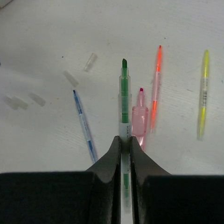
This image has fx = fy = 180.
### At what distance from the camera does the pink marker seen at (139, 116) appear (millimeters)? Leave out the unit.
295

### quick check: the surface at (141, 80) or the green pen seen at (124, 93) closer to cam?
green pen seen at (124, 93)

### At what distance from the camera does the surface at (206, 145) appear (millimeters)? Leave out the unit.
280

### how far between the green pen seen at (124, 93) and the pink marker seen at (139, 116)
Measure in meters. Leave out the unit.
0.176

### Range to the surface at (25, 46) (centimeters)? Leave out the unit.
35.8

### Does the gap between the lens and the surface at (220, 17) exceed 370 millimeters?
no

